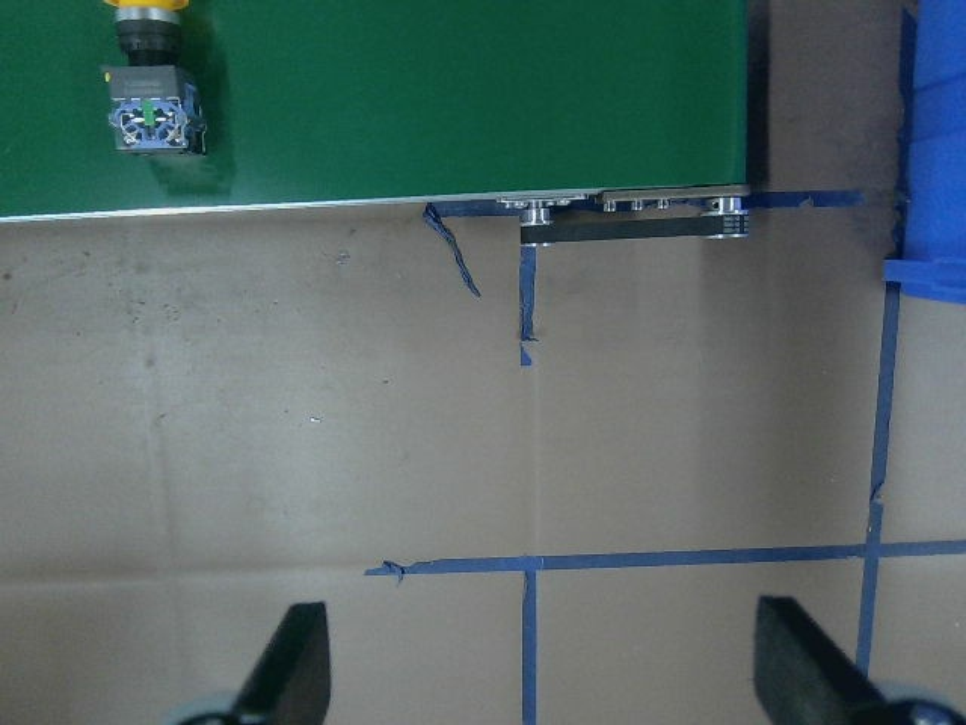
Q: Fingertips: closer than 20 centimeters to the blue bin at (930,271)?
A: Nope
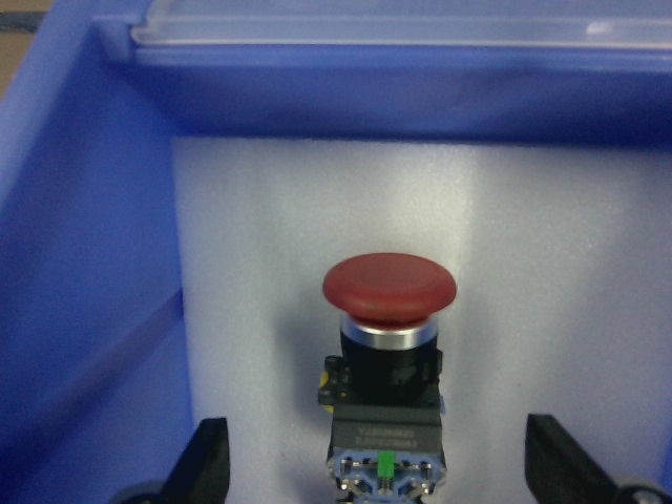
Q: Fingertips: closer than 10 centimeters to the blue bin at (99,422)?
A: Yep
